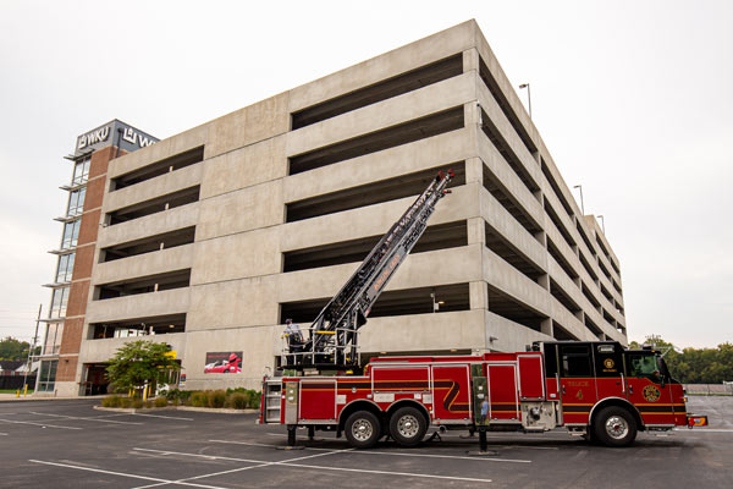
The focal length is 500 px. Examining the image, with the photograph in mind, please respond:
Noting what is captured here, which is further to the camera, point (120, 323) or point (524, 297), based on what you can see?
point (120, 323)

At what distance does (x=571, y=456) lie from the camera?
11805mm

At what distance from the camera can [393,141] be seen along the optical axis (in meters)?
32.1

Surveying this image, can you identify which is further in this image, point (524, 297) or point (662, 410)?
point (524, 297)

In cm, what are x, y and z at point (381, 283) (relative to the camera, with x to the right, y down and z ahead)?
(58, 146, 1884)

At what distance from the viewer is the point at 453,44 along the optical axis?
28891mm

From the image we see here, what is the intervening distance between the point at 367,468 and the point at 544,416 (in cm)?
576

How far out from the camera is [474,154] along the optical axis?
2645cm

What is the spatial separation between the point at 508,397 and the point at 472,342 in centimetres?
1084

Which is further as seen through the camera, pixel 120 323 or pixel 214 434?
pixel 120 323

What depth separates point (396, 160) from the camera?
29.0m

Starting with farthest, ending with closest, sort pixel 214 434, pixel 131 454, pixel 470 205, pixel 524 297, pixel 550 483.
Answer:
pixel 524 297 → pixel 470 205 → pixel 214 434 → pixel 131 454 → pixel 550 483

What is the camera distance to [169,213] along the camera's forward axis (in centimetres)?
3984

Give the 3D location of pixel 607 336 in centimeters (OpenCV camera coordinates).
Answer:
(3349, 1280, 6875)

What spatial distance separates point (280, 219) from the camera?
3294cm

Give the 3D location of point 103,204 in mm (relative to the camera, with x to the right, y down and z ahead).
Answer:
(-24613, -3712, 46312)

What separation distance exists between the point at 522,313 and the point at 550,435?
21.5 m

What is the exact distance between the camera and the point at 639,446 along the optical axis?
13375 millimetres

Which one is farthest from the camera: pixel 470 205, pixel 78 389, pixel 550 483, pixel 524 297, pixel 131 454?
pixel 78 389

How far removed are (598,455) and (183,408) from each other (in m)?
23.6

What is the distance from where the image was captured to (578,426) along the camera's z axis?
13.6 metres

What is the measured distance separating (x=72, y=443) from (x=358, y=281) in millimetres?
10244

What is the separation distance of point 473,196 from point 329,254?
11816 mm
